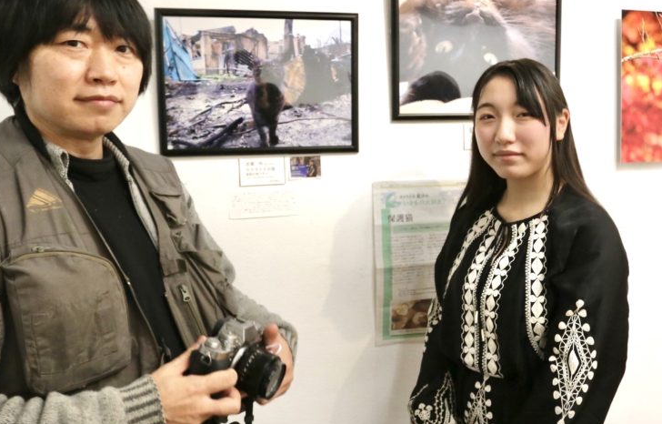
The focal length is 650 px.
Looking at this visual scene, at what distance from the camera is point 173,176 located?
120 cm

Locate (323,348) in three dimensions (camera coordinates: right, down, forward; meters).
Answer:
(-0.02, 0.35, 1.66)

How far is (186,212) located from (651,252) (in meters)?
1.39

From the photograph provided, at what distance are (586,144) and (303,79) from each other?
0.82 metres

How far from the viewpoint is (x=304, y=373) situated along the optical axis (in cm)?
165

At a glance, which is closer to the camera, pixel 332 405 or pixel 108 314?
pixel 108 314

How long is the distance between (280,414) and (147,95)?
33.1 inches

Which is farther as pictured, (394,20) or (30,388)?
(394,20)

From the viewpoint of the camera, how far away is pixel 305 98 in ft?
5.26

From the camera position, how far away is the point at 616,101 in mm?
1827

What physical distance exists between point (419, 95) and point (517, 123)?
1.46 ft

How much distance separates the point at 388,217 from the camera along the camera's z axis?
1.68m

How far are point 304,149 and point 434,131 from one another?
0.35 meters

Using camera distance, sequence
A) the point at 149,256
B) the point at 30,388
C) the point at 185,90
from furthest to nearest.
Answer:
the point at 185,90, the point at 149,256, the point at 30,388

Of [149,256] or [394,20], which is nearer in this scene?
[149,256]

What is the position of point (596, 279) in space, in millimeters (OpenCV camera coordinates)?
(480, 122, 1159)

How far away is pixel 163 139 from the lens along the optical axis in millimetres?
1518

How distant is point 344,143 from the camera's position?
5.35ft

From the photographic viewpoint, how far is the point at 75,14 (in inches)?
35.6

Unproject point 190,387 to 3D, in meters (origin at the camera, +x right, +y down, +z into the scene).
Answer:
(-0.18, 0.23, 0.84)

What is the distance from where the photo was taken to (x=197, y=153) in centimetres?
154

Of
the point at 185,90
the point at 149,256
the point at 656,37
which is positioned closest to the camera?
the point at 149,256

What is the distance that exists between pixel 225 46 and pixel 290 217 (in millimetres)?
434
